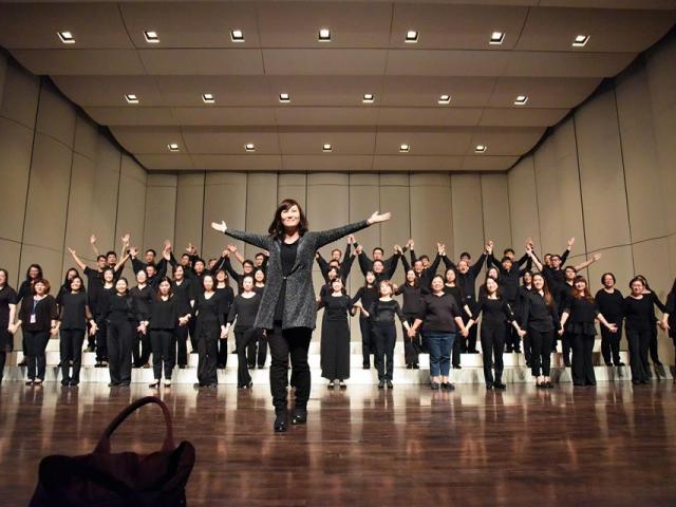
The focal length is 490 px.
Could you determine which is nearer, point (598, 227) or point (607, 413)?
point (607, 413)

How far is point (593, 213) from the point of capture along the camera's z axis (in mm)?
9789

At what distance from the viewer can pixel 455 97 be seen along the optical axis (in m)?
9.60

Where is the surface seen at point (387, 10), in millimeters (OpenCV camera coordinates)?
(708, -3513, 7125)

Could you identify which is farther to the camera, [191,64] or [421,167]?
[421,167]

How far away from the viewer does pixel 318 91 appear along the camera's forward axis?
30.8 feet

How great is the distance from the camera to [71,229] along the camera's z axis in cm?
1003

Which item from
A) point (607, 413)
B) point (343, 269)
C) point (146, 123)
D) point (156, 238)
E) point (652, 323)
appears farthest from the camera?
point (156, 238)

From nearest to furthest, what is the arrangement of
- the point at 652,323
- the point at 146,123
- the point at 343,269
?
the point at 652,323 < the point at 343,269 < the point at 146,123

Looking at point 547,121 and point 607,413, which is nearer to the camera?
point 607,413

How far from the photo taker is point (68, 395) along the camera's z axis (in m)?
5.05

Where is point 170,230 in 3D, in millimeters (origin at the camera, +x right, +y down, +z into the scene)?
(-4450, -604, 13125)

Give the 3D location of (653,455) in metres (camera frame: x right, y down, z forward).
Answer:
(1.46, 0.94, 2.29)

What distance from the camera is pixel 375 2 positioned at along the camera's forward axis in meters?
6.99

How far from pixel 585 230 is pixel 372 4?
626 centimetres

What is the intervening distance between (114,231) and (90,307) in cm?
476

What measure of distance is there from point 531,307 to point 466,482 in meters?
5.03

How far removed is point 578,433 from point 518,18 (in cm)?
650

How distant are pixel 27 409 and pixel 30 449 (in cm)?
176

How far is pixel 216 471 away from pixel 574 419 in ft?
8.30

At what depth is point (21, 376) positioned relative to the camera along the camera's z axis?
7094 millimetres

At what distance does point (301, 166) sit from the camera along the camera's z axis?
13.1 m

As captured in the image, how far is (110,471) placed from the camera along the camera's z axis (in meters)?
1.18
